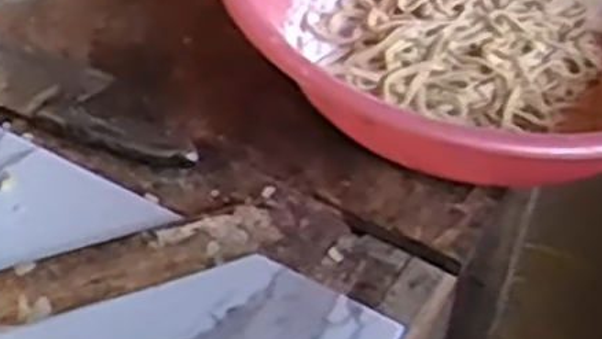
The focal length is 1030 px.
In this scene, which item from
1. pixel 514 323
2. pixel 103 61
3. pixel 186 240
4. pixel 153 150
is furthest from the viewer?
pixel 514 323

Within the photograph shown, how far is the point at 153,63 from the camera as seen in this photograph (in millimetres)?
815

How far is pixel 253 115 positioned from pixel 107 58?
0.131m

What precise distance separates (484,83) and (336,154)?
124mm

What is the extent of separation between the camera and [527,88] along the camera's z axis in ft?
2.558

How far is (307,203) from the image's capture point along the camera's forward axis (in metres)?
0.728

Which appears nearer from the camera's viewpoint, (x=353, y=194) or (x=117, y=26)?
(x=353, y=194)

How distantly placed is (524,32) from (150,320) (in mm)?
383

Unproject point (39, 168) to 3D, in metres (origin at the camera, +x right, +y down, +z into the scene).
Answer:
(-0.184, -0.001, 0.714)

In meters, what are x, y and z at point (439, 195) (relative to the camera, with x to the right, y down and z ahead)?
(0.095, 0.018, 0.730)

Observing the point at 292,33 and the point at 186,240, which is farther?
the point at 292,33

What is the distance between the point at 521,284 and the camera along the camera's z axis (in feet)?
5.649

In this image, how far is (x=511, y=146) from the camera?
2.017 ft

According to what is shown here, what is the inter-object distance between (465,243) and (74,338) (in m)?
0.266

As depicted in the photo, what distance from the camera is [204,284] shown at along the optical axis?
660mm

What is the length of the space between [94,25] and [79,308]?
29.3 cm

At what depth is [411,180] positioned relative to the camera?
73.5 centimetres

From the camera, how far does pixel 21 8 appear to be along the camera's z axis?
2.779 ft

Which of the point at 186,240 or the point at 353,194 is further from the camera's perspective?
the point at 353,194

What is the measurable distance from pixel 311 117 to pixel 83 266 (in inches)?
8.98

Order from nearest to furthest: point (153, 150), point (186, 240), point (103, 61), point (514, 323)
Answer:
1. point (186, 240)
2. point (153, 150)
3. point (103, 61)
4. point (514, 323)

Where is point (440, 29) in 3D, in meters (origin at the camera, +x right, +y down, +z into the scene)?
(0.108, -0.109, 0.807)

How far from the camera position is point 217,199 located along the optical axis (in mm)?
724
